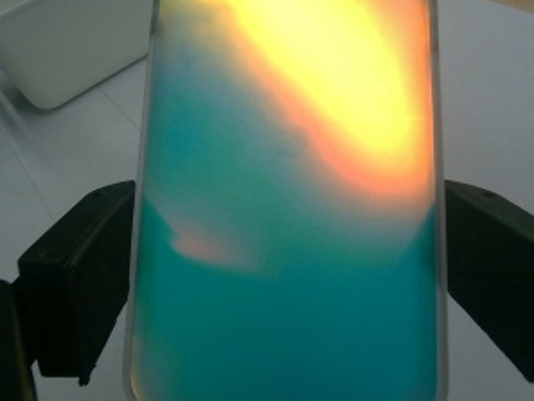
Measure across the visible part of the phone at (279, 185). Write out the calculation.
Physical size ≈ 6.2 cm
Endpoints: (141, 185), (439, 185)
Size in the image = 439 - 141 = 298 px
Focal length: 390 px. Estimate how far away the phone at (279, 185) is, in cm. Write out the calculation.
Depth = focal length · physical size / size in the image = 390 · 6.2 / 298 = 8.1 cm
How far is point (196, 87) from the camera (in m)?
0.085
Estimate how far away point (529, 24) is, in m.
0.320
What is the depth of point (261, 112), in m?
0.084
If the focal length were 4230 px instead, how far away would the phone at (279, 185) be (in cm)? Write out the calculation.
Depth = focal length · physical size / size in the image = 4230 · 6.2 / 298 = 88.0 cm
